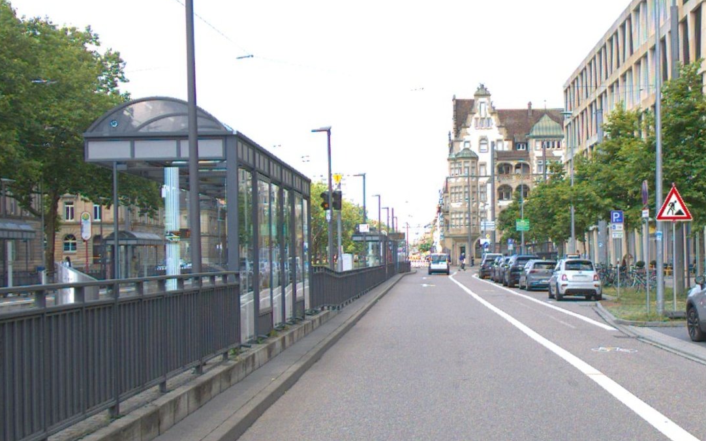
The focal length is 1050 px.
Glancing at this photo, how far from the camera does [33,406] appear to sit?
6.11m

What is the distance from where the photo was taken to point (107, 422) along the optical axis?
7523 mm

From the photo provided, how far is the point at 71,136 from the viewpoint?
64386mm

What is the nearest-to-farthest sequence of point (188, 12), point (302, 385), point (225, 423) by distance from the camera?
1. point (225, 423)
2. point (188, 12)
3. point (302, 385)

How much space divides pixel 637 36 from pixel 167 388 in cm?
7219

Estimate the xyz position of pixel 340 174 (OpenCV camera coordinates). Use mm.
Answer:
(-353, -1286, 31385)

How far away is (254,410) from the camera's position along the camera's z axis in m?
9.84

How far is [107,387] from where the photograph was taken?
295 inches

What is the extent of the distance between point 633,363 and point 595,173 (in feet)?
114

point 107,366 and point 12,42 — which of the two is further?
point 12,42

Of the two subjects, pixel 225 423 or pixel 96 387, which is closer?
pixel 96 387

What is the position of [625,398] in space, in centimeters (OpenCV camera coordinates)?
(299, 187, 1133)

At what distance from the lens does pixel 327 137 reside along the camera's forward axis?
28379 mm

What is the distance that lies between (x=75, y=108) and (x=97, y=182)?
30.8 ft

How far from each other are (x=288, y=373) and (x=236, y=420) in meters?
3.66

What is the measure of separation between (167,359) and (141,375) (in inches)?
34.5

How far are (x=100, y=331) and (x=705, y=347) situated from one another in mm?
13205

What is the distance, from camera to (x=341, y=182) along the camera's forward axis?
3107 centimetres

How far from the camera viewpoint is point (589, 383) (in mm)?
12728

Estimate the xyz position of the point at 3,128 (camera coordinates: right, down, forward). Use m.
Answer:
(-15.74, -3.97, 49.58)

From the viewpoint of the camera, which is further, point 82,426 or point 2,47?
point 2,47

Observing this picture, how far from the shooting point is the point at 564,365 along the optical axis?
49.3 feet

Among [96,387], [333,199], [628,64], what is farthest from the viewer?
[628,64]
